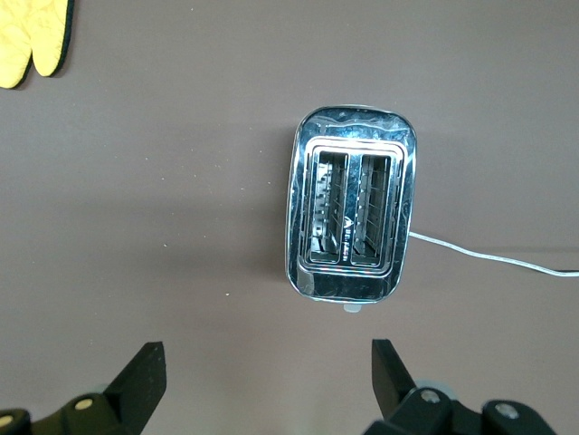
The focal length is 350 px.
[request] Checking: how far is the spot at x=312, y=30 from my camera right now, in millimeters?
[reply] approximately 578 mm
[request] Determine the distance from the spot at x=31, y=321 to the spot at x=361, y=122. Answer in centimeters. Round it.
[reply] approximately 70 cm
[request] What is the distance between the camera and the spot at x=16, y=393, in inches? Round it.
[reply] approximately 27 in
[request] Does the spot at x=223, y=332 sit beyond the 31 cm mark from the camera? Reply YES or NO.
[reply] YES
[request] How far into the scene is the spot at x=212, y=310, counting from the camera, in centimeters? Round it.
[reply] approximately 65 cm
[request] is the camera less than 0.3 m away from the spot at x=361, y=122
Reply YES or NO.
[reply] NO
